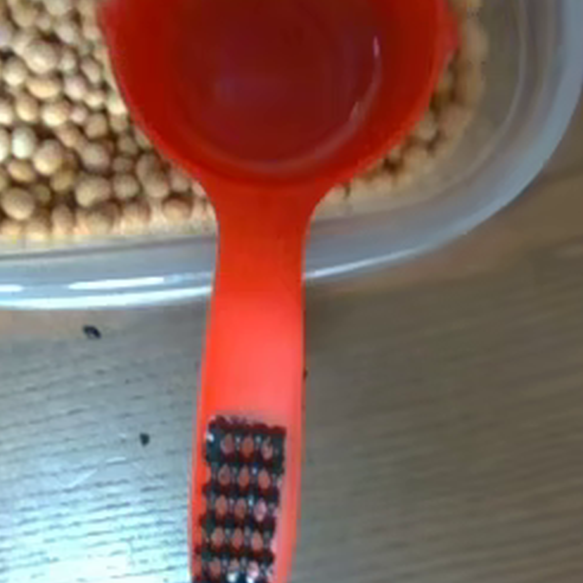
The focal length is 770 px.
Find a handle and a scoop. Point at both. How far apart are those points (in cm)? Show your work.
Handle: pixel (252, 363), depth ≈ 15.0 cm
Scoop: pixel (278, 22), depth ≈ 15.7 cm
Offset in the image plane ≈ 6.9 cm
Depth offset = 15.7 - 15.0 = 0.7 cm
Straight-line distance = sqrt(offset in the image plane^2 + depth offset^2) = sqrt(6.9^2 + 0.7^2) = 6.9 cm
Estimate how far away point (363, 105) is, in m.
0.156
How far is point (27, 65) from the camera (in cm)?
17.0
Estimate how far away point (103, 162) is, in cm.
18.1
